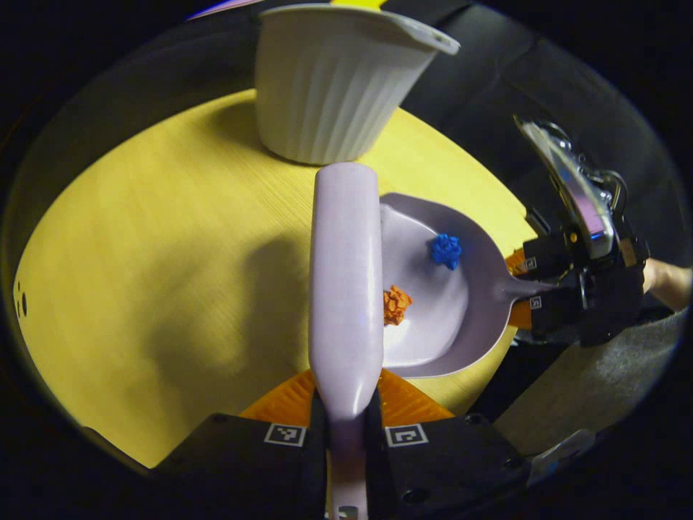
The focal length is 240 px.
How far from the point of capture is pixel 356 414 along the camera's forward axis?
0.085 m

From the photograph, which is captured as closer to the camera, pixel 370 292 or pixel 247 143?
pixel 370 292

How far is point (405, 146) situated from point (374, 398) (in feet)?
1.236

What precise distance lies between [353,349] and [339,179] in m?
0.097

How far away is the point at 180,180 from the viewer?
0.673 ft

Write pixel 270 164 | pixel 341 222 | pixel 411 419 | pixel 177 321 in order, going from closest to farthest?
1. pixel 411 419
2. pixel 341 222
3. pixel 177 321
4. pixel 270 164

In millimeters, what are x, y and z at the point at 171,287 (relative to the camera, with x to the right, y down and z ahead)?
(-168, 29, 174)

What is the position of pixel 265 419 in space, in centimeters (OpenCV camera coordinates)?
(-3.4, 7.7, 7.1)

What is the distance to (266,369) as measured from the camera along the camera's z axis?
0.178 meters

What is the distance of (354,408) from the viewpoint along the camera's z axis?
8.5 centimetres

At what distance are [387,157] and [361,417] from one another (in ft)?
1.118

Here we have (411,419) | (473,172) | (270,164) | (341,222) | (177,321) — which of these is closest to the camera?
(411,419)

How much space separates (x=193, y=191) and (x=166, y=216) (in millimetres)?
44

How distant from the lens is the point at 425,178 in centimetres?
31.3

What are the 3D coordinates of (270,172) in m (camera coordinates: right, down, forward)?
(-0.088, -0.115, 0.241)

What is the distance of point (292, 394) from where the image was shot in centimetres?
9.3

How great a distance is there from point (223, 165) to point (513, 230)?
47.6 cm

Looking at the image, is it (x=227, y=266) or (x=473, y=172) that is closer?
(x=227, y=266)

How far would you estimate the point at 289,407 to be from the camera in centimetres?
8.2

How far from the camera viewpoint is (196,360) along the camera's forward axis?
16.2cm

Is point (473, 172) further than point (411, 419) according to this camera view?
Yes

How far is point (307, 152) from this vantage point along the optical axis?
238 millimetres

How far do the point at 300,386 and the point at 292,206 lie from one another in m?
0.195
